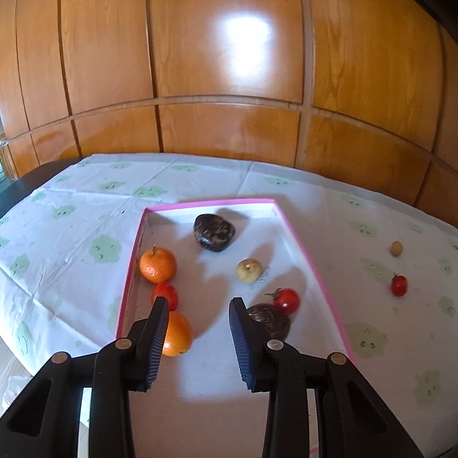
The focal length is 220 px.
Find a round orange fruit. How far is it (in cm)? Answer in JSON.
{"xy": [157, 263], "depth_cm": 21.2}
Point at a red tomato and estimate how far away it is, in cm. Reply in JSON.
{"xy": [163, 290], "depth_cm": 19.8}
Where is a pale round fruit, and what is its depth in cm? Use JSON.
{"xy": [249, 269], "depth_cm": 21.4}
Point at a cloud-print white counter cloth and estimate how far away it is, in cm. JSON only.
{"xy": [45, 272], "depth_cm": 25.3}
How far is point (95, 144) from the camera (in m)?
0.656
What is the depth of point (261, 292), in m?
0.217
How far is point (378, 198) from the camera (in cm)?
37.5
